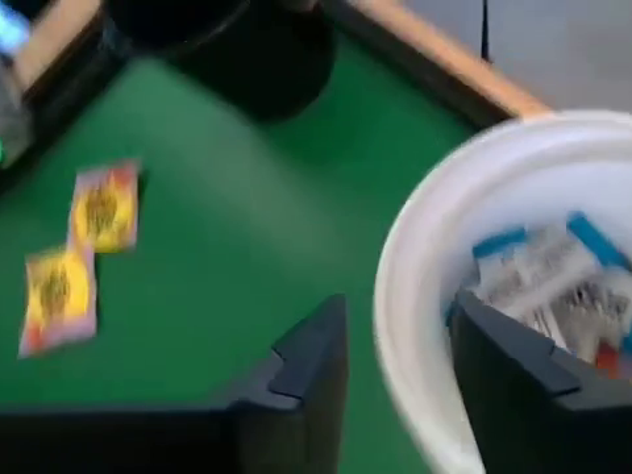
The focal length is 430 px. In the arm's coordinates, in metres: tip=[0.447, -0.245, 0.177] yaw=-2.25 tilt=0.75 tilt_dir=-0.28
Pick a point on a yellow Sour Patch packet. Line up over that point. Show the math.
Yellow Sour Patch packet: at (61, 267)
Going straight down, the gripper lands at: (475, 350)
Error right in the picture ~ -0.366 m
Error up in the picture ~ 0.080 m
Picture right, in the arm's axes = (cos(yaw), sin(yaw)) = (cos(-2.25), sin(-2.25)) = (-0.628, -0.778)
Picture up, in the arm's axes = (-sin(yaw), cos(yaw)) = (0.778, -0.628)
Move = error right * picture right + error up * picture up = -0.366 * (-0.628, -0.778) + 0.080 * (0.778, -0.628) = (0.292, 0.235) m
New position = tip + move = (0.447, -0.245) + (0.292, 0.235) = (0.739, -0.010) m
Length of the move = sqrt(0.292**2 + 0.235**2) = 0.375 m
Lined up to begin with (within 0.02 m)? 0.375 >= 0.02, so no
